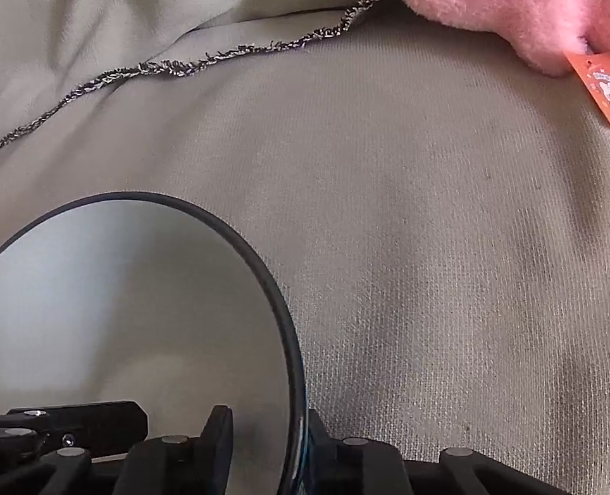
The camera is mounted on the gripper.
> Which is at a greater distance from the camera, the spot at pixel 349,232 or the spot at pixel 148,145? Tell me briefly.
The spot at pixel 148,145 is further away.
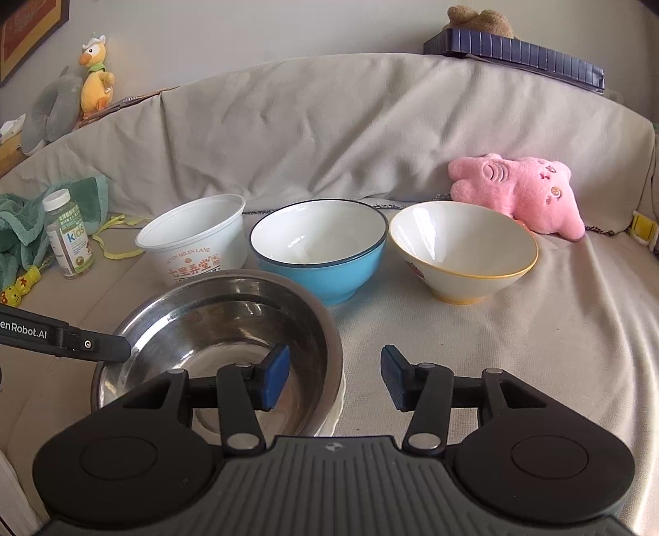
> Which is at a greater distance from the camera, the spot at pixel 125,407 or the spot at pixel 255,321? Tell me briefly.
The spot at pixel 255,321 is further away.
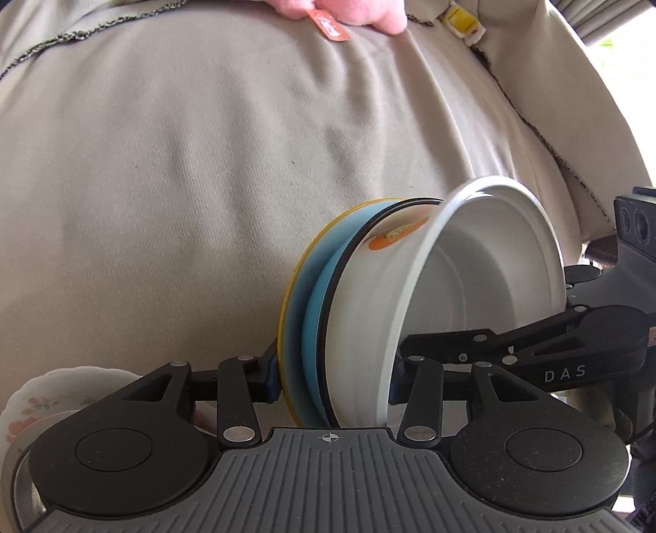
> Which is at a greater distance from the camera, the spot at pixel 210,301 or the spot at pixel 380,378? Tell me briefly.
The spot at pixel 210,301 is further away.
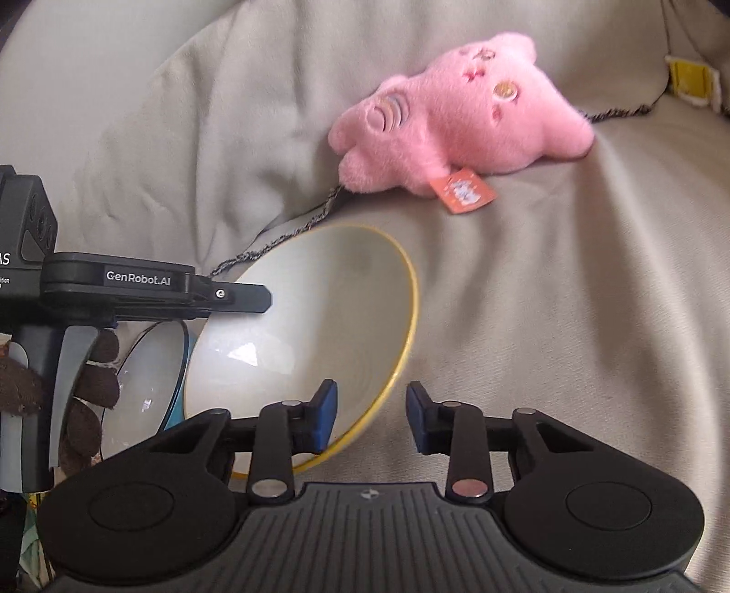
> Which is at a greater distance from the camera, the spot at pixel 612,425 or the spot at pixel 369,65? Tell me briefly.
The spot at pixel 369,65 is further away.
